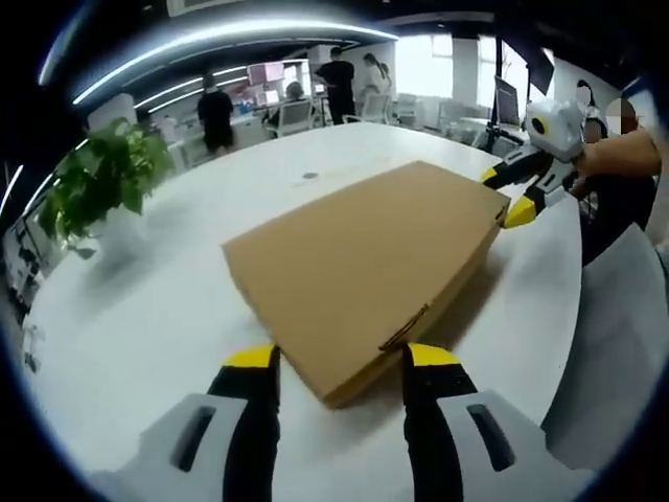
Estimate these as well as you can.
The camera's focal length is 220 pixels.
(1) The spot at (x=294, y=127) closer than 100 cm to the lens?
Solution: No
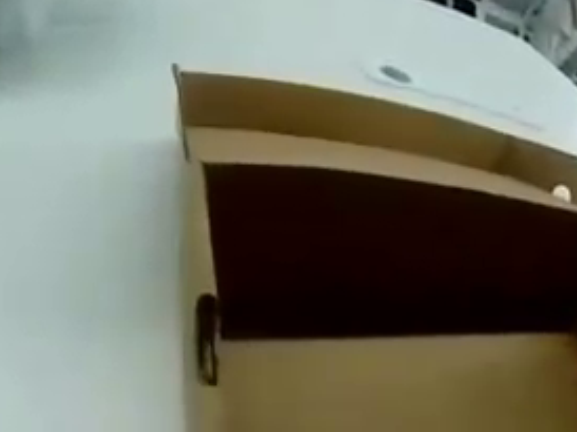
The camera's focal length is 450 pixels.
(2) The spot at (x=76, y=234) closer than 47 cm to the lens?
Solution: Yes
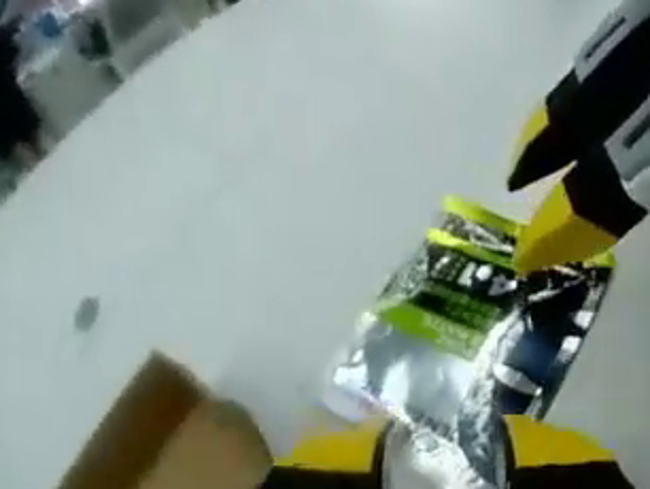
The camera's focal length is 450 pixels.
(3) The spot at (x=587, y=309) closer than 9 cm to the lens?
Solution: No
